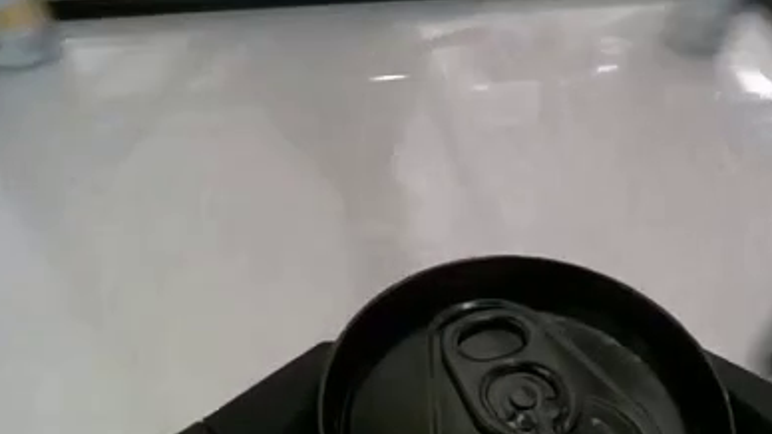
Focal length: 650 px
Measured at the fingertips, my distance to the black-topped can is 2.5 cm.
